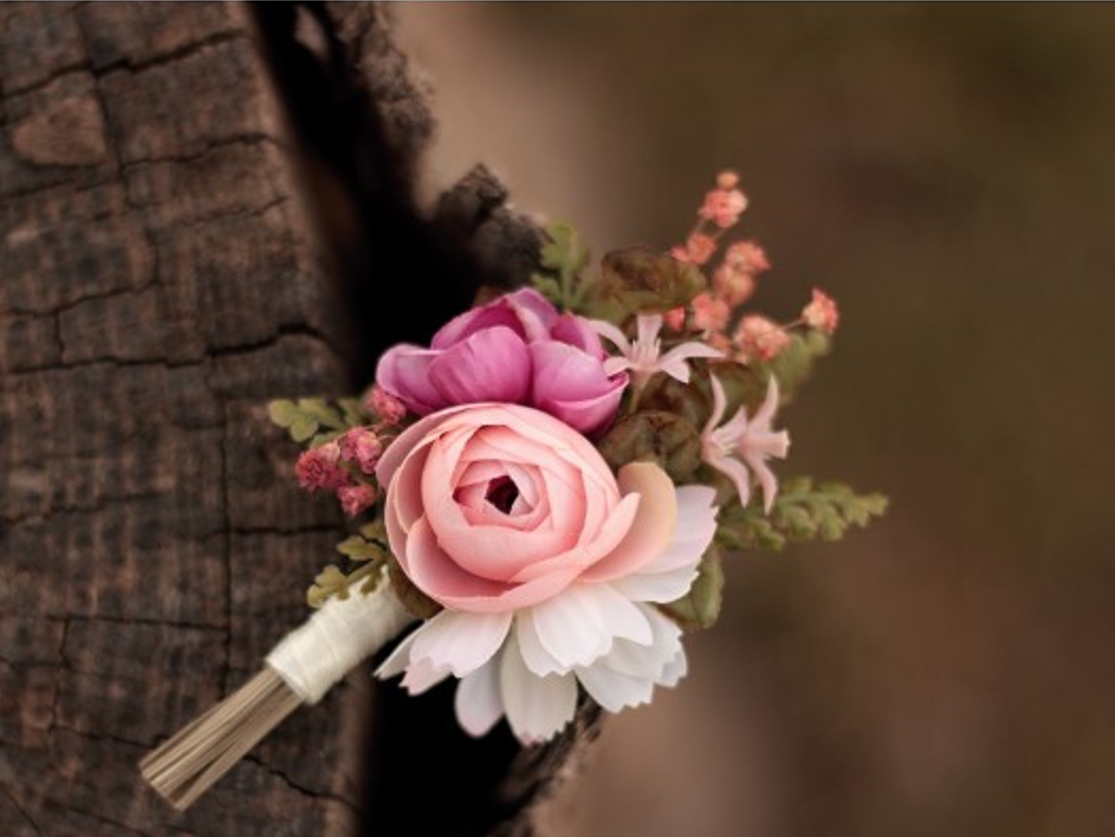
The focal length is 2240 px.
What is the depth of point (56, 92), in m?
0.374
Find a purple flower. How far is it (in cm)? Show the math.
Pixel: (510, 364)
Endpoints: (381, 357), (627, 374)
Size in pixels = √((627 − 381)² + (374 − 357)²) = 247 px
Actual size ≈ 3.7 cm
Distance from the camera = focal length × actual size / size in pixels = 2240 × 3.7 / 247 = 33.6 cm
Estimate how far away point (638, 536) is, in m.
0.335
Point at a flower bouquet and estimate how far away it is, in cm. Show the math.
Pixel: (544, 491)
Endpoints: (162, 791), (818, 294)
Size in pixels = √((818 − 162)² + (791 − 294)²) = 823 px
Actual size ≈ 12.4 cm
Distance from the camera = focal length × actual size / size in pixels = 2240 × 12.4 / 823 = 33.7 cm
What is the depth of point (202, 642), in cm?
36.8
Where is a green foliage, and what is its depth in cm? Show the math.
Pixel: (797, 517)
Endpoints: (716, 532), (886, 500)
Size in pixels = √((886 − 716)² + (532 − 500)²) = 173 px
Actual size ≈ 2.7 cm
Distance from the camera = focal length × actual size / size in pixels = 2240 × 2.7 / 173 = 35.0 cm
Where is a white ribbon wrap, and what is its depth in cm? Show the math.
Pixel: (338, 640)
Endpoints: (283, 678), (396, 600)
Size in pixels = √((396 − 283)² + (678 − 600)²) = 137 px
Actual size ≈ 2.1 cm
Distance from the camera = focal length × actual size / size in pixels = 2240 × 2.1 / 137 = 34.3 cm
